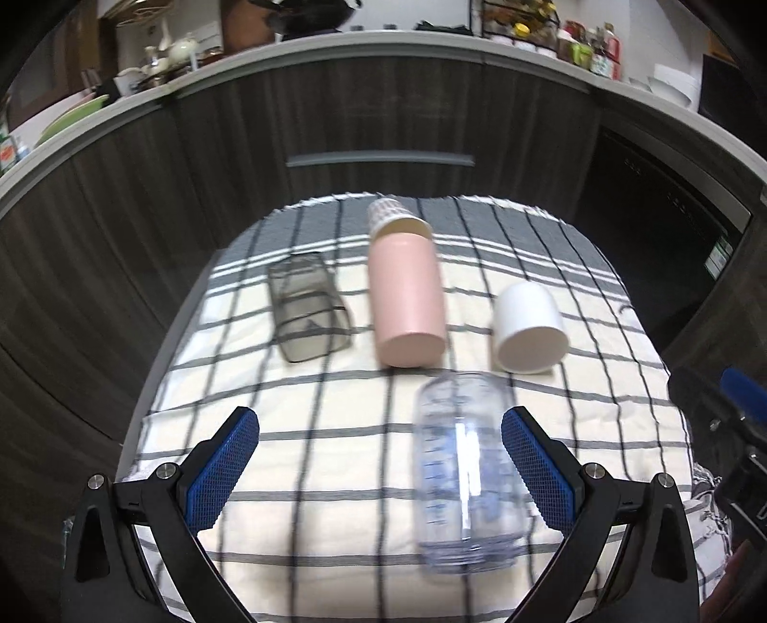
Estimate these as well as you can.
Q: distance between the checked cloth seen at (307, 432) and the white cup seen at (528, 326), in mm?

191mm

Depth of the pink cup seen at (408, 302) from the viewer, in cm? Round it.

23cm

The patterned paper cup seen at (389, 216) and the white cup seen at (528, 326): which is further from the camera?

the patterned paper cup

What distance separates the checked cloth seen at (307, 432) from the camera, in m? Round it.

0.22m

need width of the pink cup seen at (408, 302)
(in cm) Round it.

6cm

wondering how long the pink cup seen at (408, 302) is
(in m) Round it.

0.12m

